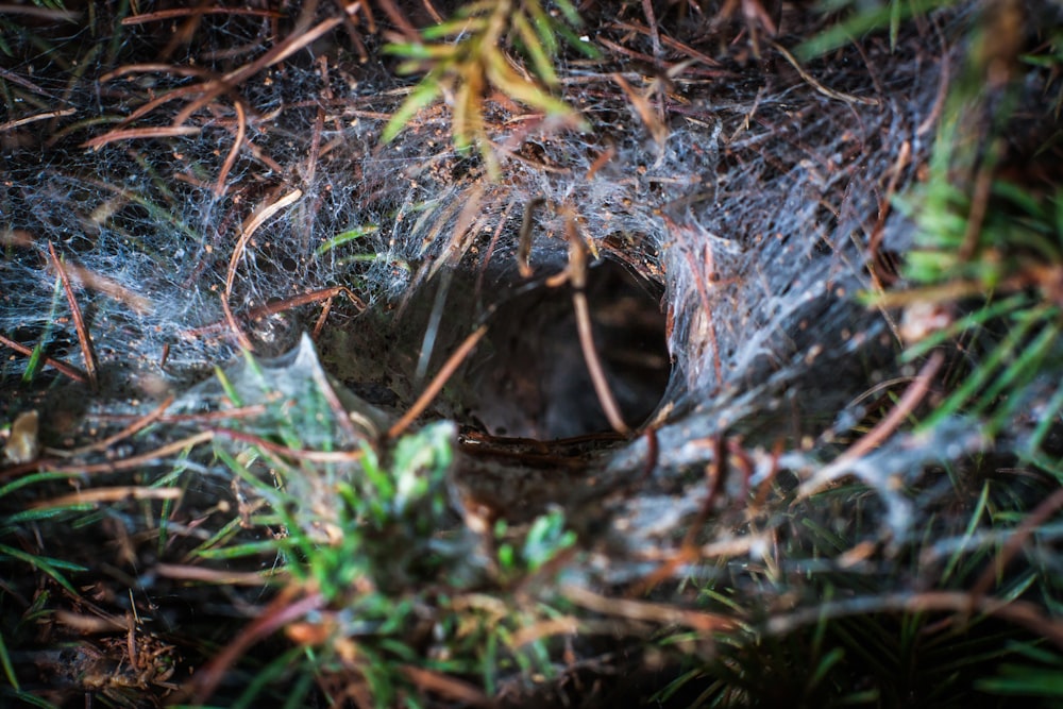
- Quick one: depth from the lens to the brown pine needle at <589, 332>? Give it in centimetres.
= 6.5
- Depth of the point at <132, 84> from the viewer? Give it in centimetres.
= 9.2
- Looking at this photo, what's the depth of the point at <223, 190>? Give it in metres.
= 0.092
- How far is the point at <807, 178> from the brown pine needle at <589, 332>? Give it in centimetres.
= 3.6
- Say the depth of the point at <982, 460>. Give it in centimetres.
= 8.0
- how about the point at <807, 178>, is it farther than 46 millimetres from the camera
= Yes.
